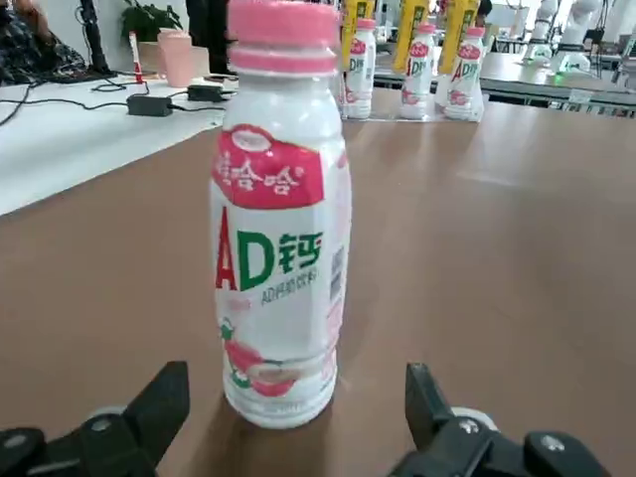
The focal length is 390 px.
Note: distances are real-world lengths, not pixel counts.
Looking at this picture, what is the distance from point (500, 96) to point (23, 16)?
1816mm

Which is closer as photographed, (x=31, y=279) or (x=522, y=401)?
(x=522, y=401)

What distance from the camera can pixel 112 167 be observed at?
0.548 meters

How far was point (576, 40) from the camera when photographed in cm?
209.5

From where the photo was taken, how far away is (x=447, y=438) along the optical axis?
0.092 m

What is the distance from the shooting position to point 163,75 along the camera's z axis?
4.103ft

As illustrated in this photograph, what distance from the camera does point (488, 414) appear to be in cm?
22.8

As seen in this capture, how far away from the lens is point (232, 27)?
131mm

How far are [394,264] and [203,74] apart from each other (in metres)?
1.218

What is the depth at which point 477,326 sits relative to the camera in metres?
0.296

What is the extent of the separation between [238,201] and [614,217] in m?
0.530

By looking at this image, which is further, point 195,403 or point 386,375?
point 386,375

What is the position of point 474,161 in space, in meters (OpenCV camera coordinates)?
(0.265, -0.142, 0.659)

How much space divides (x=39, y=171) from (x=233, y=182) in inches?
20.28

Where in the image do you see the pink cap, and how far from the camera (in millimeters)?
[285, 34], 125 millimeters

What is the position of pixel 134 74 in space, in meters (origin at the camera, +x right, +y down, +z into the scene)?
(-0.621, -0.571, 1.283)

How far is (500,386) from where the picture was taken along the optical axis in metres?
0.246

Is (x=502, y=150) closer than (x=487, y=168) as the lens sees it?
No
